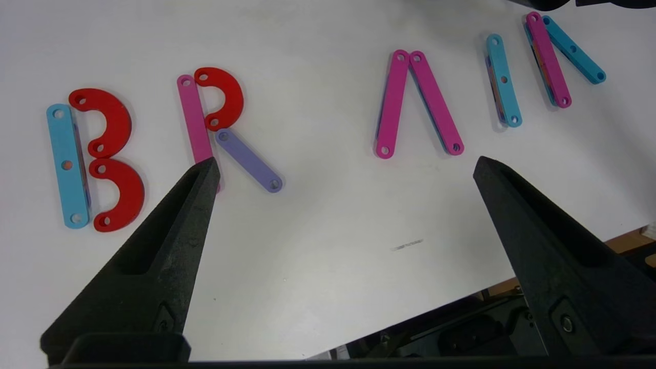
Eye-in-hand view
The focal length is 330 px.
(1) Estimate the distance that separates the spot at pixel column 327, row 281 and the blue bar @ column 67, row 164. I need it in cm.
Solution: Around 27.7 centimetres.
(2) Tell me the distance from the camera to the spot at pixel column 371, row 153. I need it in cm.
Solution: Around 37.0 centimetres.
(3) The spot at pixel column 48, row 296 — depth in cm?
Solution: Around 30.0 centimetres.
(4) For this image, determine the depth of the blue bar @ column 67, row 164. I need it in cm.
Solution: Around 31.2 centimetres.
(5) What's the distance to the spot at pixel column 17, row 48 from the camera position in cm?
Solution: Around 32.7 centimetres.
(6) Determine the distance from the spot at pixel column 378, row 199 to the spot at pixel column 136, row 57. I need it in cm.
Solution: Around 29.8 centimetres.
